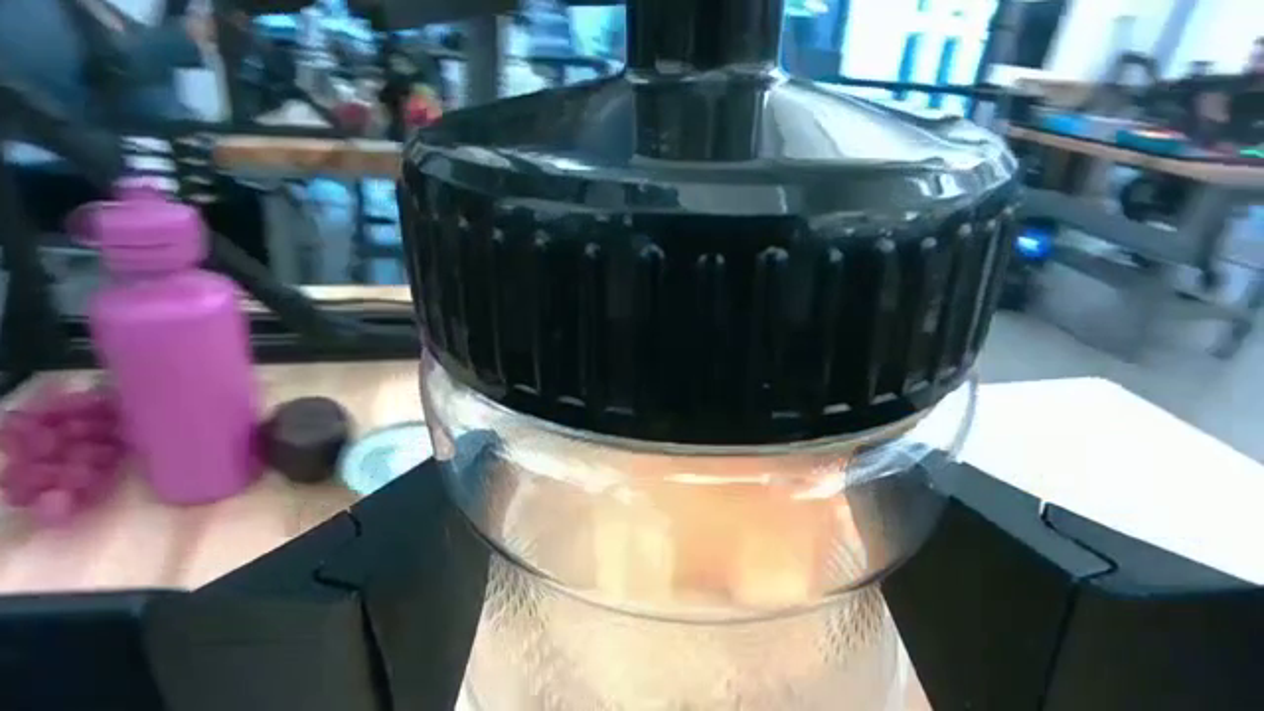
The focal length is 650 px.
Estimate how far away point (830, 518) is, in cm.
6.8
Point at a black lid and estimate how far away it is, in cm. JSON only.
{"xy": [708, 237], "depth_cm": 5.3}
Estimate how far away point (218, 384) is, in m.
0.382
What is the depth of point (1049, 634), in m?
0.062
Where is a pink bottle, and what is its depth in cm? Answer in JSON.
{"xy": [168, 324], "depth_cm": 35.2}
